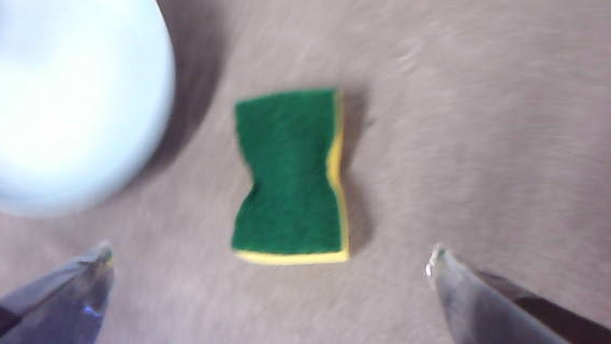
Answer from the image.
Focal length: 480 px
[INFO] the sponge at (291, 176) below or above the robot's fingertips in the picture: above
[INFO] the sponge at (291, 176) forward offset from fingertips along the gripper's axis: 6 inches
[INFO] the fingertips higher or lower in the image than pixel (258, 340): higher
